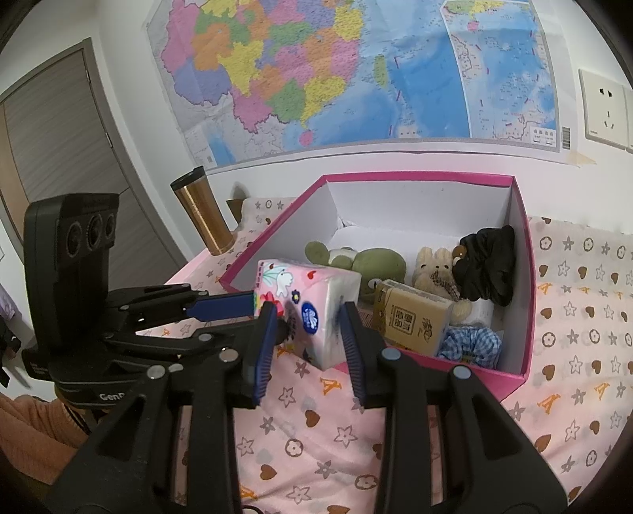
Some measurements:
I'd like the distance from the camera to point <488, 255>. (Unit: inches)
I'd estimate 8.5 inches.

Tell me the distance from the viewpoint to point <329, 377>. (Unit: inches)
The camera is 9.1 inches from point <329, 377>.

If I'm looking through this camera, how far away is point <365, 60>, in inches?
Around 9.7 inches.

